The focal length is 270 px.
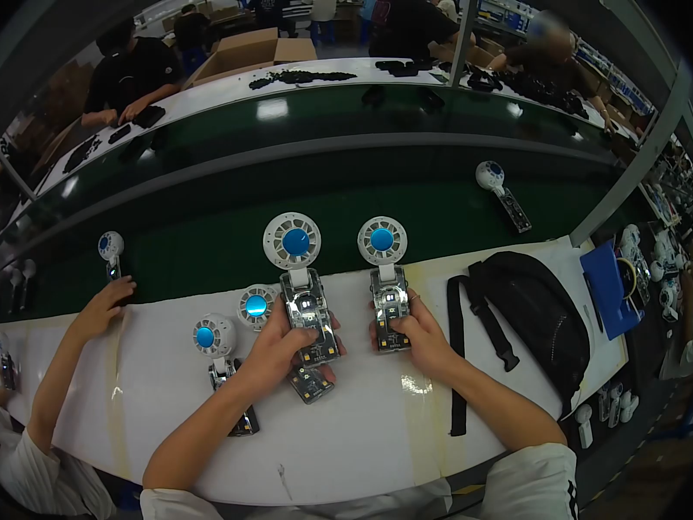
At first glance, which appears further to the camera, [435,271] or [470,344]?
[435,271]

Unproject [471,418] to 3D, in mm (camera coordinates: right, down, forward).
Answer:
(181, 222, 300)

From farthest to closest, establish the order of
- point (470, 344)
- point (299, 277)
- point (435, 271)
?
point (435, 271) → point (470, 344) → point (299, 277)

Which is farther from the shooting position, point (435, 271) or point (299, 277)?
point (435, 271)

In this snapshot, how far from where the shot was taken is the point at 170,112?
28.65 inches

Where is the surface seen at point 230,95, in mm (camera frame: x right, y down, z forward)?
(-396, -583, 740)

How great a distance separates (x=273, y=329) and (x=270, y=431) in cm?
16.0

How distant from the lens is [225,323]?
31.2cm

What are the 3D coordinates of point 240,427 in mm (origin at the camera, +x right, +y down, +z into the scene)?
(-134, 214, 272)

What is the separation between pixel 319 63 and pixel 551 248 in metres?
1.047

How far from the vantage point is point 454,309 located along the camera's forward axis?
1.236ft

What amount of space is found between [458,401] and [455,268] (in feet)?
0.672

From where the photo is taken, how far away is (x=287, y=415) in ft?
0.989

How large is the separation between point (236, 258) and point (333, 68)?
0.788 meters

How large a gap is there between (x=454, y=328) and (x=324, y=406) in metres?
0.215

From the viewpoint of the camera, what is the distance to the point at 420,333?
284 mm

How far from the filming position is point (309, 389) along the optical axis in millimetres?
299

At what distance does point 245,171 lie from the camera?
2.077 ft

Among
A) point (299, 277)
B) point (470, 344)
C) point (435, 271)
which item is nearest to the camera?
point (299, 277)

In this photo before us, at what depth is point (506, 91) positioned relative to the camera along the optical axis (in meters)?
0.854

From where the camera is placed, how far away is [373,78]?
0.776m

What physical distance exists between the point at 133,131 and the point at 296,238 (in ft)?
3.262
